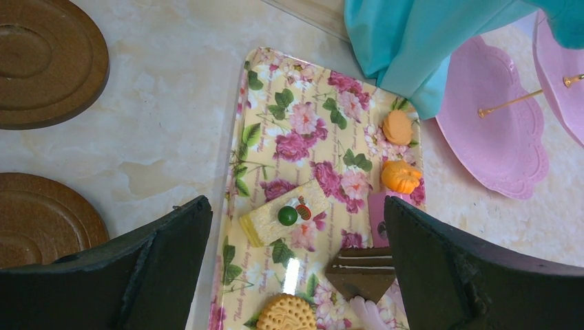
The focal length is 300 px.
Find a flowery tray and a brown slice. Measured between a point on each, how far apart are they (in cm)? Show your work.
Flowery tray: at (303, 117), depth ≈ 29.5 cm
Brown slice: at (362, 274), depth ≈ 23.0 cm
Gap across the image ≈ 14.0 cm
Depth gap = 29.5 − 23.0 = 6.5 cm
Total distance = √(gap across the image² + depth gap²) = √(14.0² + 6.5²) = 15.4 cm
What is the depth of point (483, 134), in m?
0.42
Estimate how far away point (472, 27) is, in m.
0.20
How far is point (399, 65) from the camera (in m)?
0.29
